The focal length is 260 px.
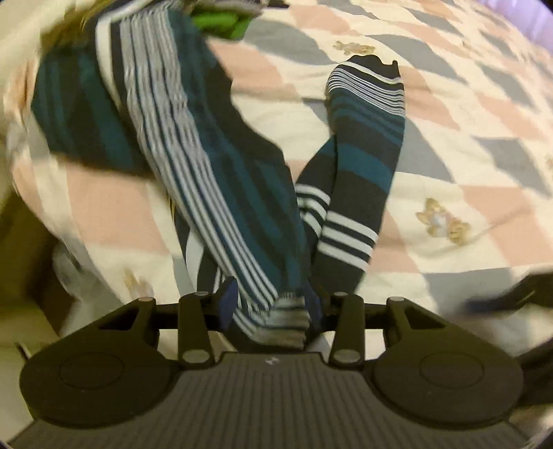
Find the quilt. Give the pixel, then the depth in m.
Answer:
(449, 145), 0.267 m

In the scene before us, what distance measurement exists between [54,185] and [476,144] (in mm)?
652

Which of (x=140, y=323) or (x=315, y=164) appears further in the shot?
(x=315, y=164)

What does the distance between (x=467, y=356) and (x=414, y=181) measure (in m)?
0.242

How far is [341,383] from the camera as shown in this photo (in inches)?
1.99

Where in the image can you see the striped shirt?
(221, 166)

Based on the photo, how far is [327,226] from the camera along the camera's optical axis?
0.780 feet

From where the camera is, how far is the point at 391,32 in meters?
0.372

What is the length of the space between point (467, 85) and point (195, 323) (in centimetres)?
51.9

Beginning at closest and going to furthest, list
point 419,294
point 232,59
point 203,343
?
1. point 203,343
2. point 419,294
3. point 232,59

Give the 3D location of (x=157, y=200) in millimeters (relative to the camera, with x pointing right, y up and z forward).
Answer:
(-138, 26, 289)

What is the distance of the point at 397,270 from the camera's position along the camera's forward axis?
0.227 metres

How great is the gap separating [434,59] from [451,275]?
1.279 feet

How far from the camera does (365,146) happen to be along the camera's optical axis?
0.265 metres

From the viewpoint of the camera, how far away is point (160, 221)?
284mm

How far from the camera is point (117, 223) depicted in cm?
29.0

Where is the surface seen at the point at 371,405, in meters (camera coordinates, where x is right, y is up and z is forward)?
(0.021, -0.039, 0.042)

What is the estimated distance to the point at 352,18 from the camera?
39.9cm

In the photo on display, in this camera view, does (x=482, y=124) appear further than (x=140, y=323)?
Yes
